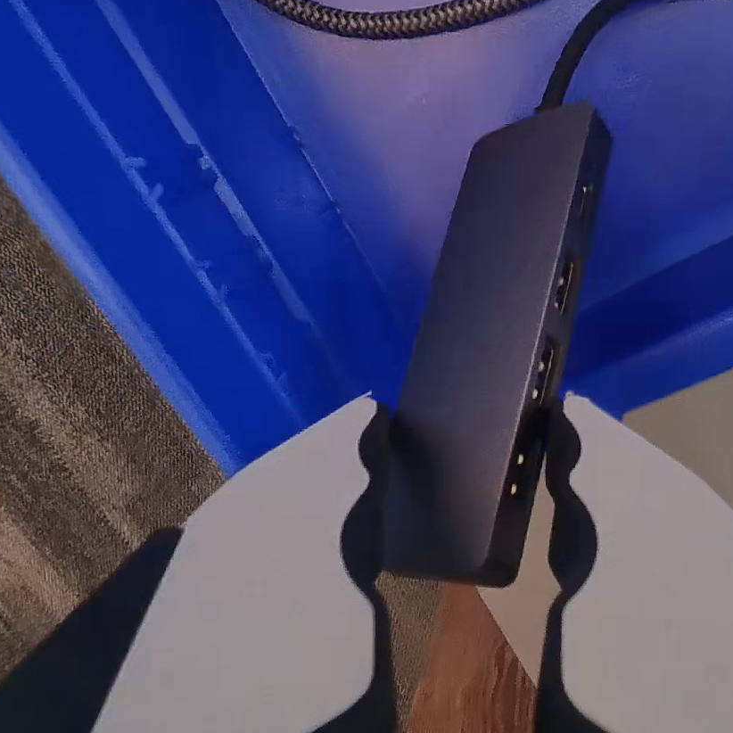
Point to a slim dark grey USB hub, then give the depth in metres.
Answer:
(498, 328), 0.143 metres

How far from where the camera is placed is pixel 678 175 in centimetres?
20.3

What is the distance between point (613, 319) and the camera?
0.202 meters

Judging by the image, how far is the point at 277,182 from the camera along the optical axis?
0.210m

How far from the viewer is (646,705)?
0.064 metres

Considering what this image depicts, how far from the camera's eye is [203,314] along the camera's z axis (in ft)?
0.540
